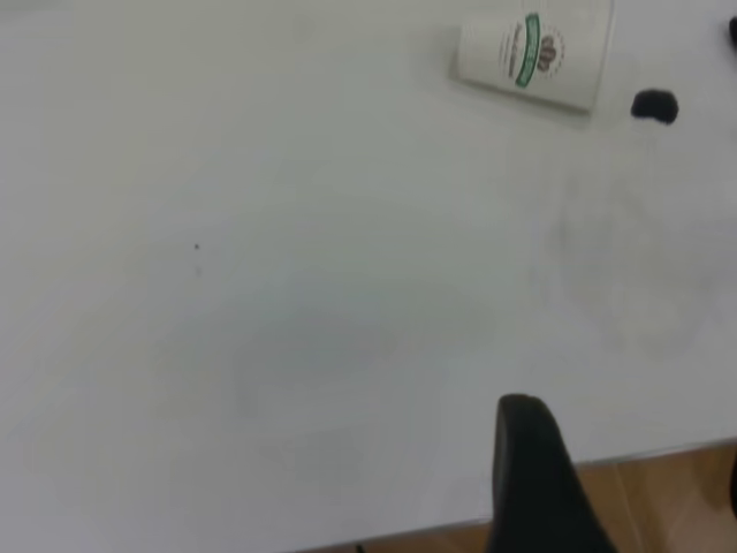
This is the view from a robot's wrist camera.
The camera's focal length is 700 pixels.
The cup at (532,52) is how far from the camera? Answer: 0.570 m
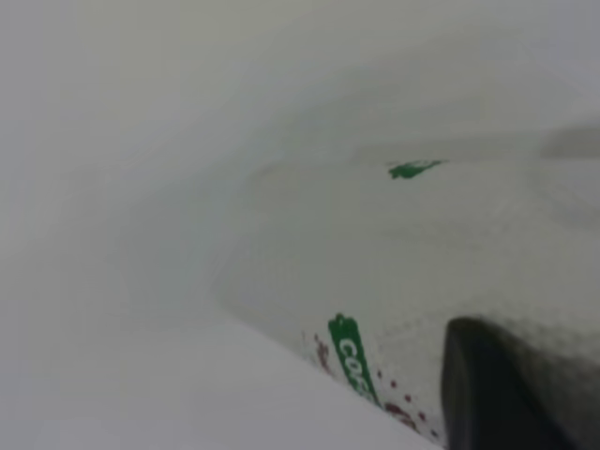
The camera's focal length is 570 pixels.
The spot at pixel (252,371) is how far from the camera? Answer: 0.257 m
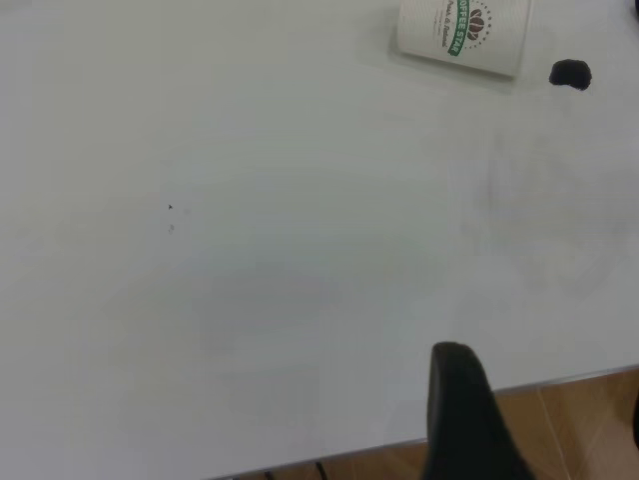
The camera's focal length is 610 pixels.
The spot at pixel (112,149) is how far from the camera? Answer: 0.579 m
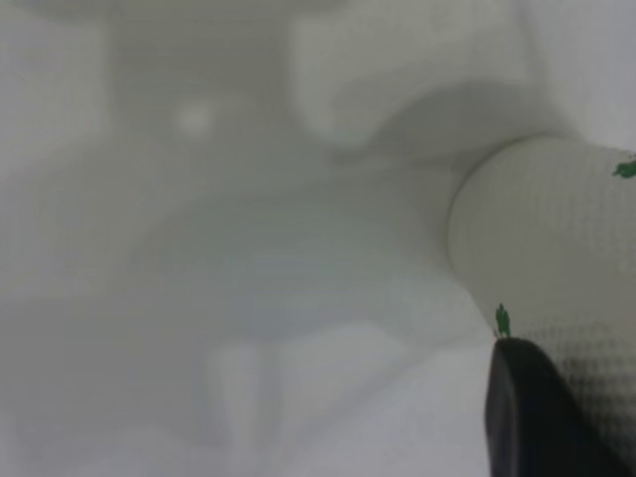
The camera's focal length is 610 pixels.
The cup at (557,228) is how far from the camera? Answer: 0.143 m
